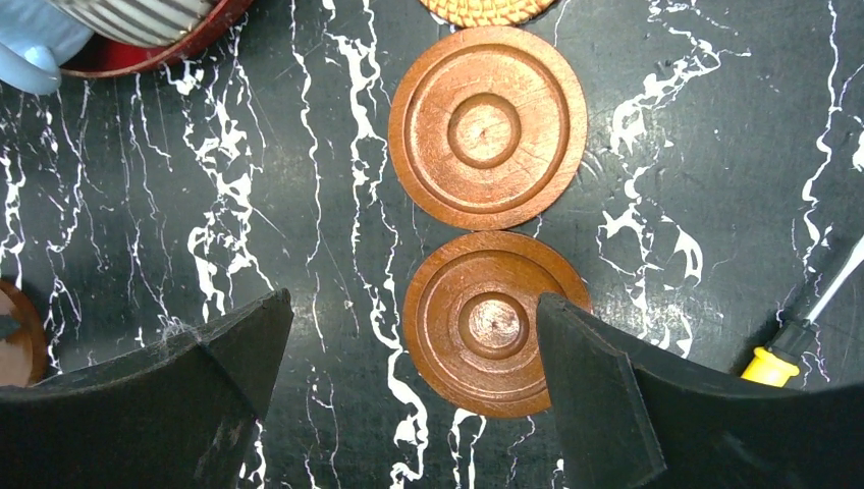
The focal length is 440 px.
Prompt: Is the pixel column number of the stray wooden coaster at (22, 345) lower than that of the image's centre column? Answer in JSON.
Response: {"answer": "yes"}

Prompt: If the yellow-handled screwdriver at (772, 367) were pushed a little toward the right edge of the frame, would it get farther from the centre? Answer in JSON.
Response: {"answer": "yes"}

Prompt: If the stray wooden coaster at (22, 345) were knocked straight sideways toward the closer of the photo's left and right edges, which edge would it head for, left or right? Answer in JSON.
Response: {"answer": "left"}

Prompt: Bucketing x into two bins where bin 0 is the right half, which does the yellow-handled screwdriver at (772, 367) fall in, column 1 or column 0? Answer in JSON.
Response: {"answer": "column 0"}

